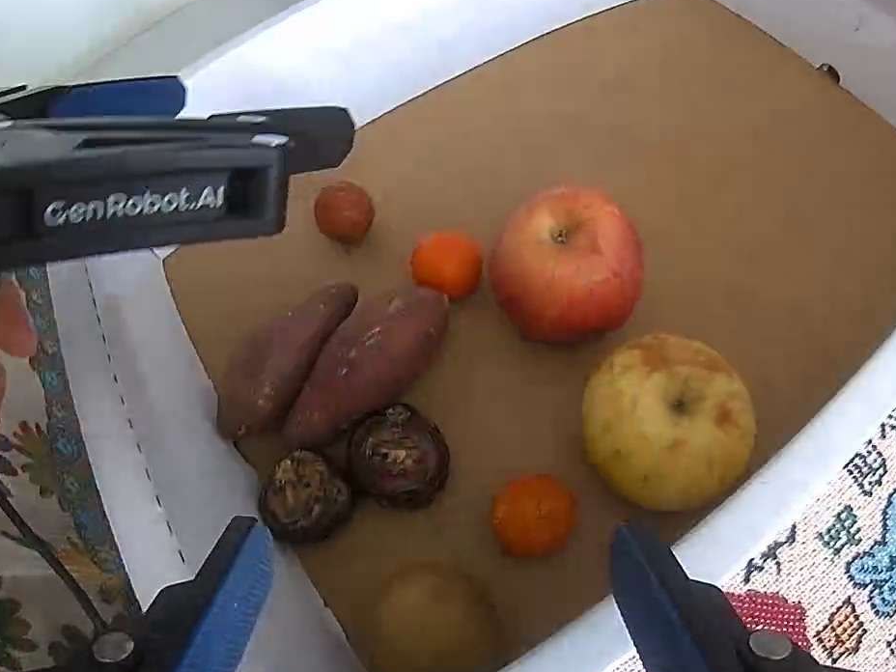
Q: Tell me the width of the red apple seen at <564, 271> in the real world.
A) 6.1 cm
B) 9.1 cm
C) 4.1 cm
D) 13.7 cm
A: A) 6.1 cm
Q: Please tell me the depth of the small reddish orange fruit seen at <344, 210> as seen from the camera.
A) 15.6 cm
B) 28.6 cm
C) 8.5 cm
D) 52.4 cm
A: B) 28.6 cm
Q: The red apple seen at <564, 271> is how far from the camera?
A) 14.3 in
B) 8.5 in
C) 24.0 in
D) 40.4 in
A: B) 8.5 in
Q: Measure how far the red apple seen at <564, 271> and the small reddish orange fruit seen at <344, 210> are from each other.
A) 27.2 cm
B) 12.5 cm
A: B) 12.5 cm
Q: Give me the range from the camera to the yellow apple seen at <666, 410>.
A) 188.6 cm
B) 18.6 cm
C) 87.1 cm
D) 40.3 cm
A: B) 18.6 cm
